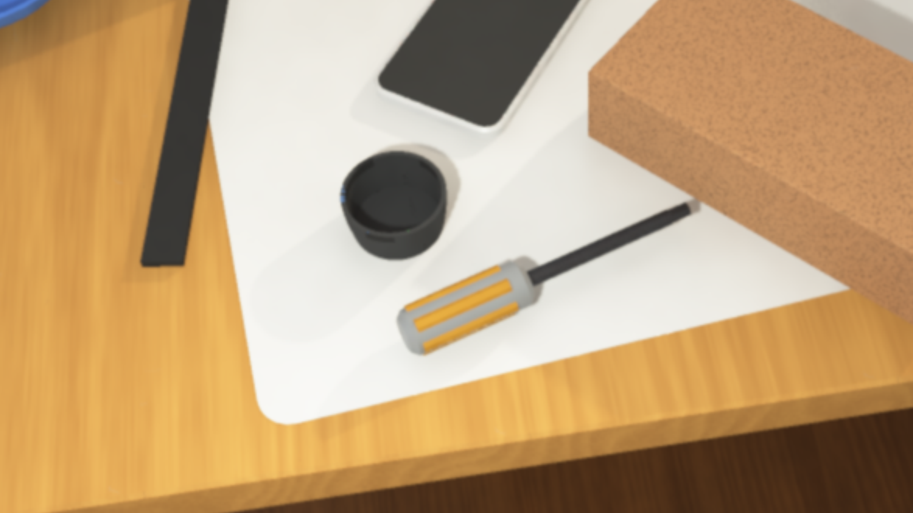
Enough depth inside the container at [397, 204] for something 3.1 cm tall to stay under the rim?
No
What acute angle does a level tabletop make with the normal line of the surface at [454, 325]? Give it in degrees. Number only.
37
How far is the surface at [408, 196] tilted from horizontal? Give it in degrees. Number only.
0
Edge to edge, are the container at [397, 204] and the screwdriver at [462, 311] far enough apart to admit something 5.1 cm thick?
No
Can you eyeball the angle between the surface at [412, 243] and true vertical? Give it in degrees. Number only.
6
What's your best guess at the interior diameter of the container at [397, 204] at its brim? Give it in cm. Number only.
4.4
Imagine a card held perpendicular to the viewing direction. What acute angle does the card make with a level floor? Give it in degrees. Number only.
34
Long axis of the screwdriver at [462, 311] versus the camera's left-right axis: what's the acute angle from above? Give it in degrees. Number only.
26
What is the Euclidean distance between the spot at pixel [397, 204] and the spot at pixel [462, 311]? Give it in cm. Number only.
8.1
